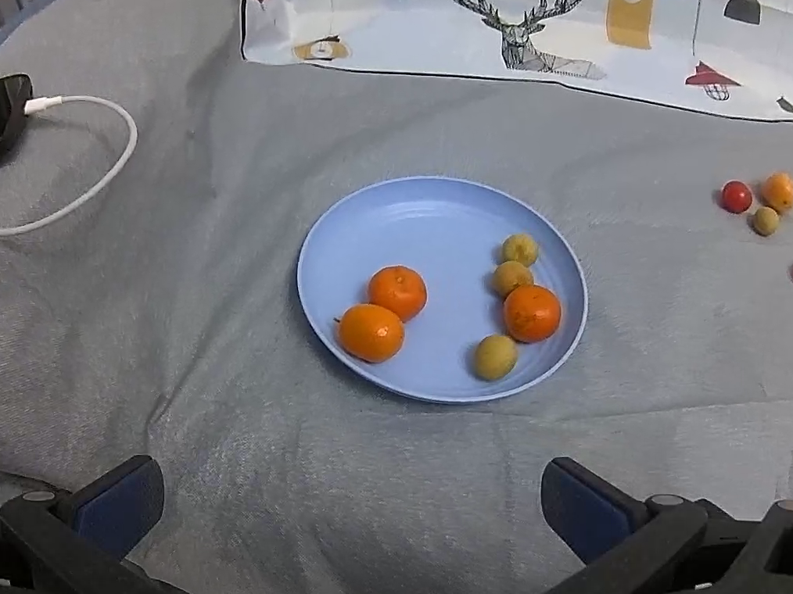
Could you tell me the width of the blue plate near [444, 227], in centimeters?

20 centimeters

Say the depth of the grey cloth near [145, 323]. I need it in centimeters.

36 centimeters

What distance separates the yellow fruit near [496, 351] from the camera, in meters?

0.35 meters

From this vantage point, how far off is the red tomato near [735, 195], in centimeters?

45 centimeters

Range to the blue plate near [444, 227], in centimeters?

43 centimeters

